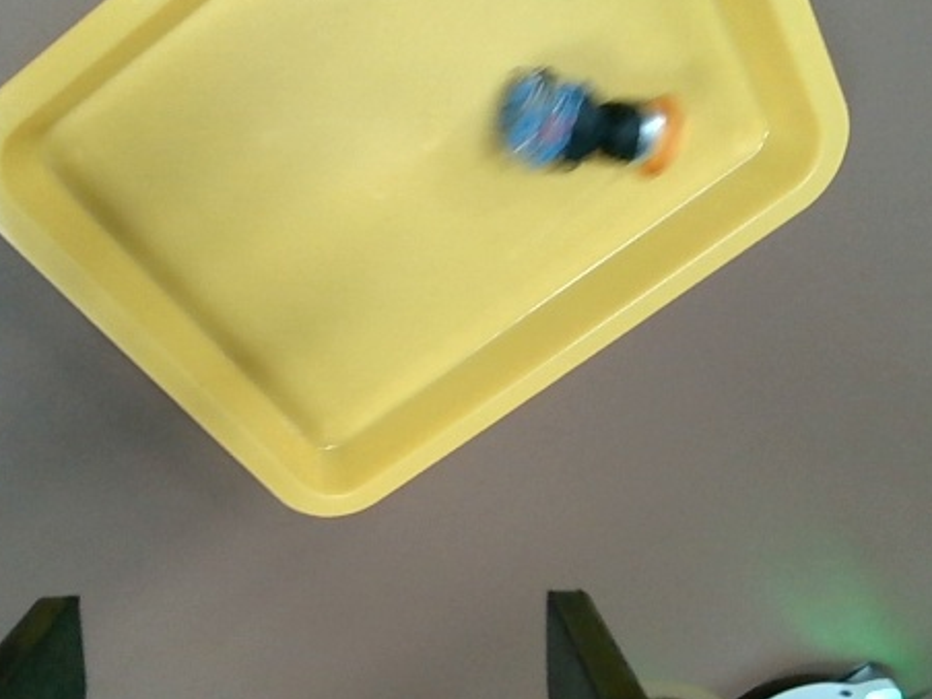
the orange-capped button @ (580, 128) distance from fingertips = 0.27 metres
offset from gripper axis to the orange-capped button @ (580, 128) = 0.11 metres right, then 0.12 metres up
